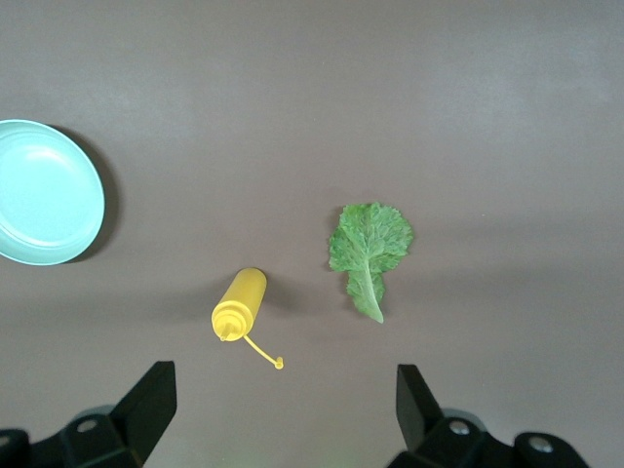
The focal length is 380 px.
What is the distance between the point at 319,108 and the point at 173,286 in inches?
13.22

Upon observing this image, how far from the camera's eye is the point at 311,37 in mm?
490

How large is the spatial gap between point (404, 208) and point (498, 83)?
0.681 feet

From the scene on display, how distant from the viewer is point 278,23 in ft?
1.59

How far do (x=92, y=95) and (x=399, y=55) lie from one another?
41.5 cm

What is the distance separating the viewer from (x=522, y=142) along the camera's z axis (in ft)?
1.71

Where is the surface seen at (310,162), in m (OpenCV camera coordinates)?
(-0.005, -0.102, 0.526)

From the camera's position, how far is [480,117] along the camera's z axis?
0.51 m

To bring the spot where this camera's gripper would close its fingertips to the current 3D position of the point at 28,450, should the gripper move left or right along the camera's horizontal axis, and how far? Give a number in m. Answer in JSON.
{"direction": "left", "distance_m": 0.067}

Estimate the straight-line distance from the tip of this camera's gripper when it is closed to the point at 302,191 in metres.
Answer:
0.39

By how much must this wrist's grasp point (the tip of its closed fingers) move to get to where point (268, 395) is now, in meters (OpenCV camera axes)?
(-0.063, 0.200, 0.446)

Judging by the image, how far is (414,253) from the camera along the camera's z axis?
21.93 inches

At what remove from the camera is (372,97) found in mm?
507

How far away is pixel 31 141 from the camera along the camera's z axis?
50.9cm

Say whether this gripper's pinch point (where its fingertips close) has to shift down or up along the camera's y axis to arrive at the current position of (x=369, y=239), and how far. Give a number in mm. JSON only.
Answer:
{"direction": "up", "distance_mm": 54}

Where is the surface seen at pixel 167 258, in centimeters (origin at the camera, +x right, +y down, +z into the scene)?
(-21.8, 3.4, 55.7)

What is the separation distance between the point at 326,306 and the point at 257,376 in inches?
6.40

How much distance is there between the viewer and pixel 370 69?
49.9cm

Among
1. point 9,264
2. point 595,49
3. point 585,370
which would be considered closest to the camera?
point 595,49

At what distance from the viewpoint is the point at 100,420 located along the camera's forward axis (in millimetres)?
107

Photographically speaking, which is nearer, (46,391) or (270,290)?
(270,290)

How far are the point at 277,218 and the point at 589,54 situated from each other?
1.552 feet

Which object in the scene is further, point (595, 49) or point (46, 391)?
point (46, 391)

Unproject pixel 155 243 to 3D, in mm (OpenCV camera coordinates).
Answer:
(-233, 11, 552)

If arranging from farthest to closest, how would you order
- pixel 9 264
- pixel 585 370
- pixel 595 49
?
1. pixel 585 370
2. pixel 9 264
3. pixel 595 49

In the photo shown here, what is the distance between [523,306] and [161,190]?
567 millimetres
